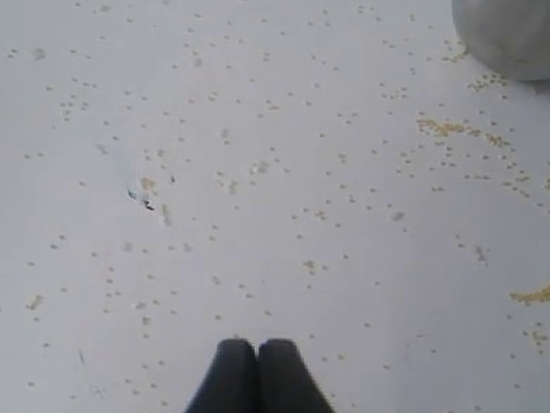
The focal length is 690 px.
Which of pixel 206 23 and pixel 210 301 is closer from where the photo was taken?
pixel 210 301

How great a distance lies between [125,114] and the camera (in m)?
0.305

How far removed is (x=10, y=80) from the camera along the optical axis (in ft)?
1.010

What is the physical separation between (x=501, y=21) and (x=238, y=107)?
114 mm

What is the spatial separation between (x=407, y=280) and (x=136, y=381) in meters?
0.117

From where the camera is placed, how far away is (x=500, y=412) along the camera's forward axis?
0.897ft

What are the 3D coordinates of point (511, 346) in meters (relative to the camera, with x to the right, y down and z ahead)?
(0.094, 0.056, 0.282)

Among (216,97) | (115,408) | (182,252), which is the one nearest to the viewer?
(115,408)

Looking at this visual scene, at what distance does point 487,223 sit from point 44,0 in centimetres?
22.6

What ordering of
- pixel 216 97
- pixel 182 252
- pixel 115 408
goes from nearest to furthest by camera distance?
pixel 115 408 → pixel 182 252 → pixel 216 97

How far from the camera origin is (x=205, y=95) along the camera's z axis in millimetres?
310

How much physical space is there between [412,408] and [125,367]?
11.3 centimetres

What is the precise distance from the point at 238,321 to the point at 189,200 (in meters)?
0.056

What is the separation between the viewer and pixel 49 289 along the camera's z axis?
279 millimetres

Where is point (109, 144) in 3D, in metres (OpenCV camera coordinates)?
(-0.073, -0.027, 0.300)

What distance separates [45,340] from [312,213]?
121mm

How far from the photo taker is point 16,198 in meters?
0.290

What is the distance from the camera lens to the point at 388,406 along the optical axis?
10.69 inches

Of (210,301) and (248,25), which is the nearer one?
(210,301)

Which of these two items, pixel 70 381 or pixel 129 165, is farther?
pixel 129 165

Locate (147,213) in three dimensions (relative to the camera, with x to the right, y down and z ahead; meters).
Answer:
(-0.054, 0.003, 0.291)

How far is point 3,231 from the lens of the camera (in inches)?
11.23

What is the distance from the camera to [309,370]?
27.4cm
